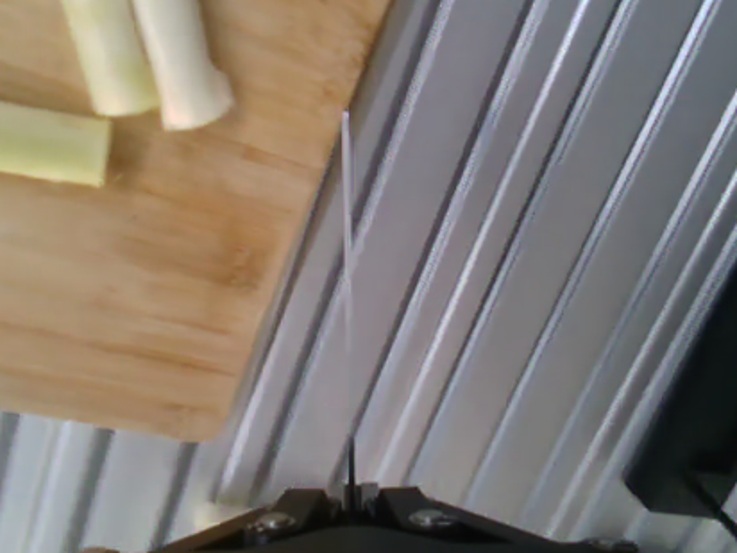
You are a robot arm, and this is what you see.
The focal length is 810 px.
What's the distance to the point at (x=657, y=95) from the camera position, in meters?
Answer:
0.374 meters
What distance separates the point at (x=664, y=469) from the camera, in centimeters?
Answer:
42.9 centimeters
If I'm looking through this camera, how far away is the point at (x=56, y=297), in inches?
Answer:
13.5 inches
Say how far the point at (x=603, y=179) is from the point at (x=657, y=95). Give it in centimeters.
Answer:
4.4 centimeters
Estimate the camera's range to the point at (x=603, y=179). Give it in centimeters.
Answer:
38.3 centimeters
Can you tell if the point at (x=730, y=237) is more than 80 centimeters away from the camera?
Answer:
no
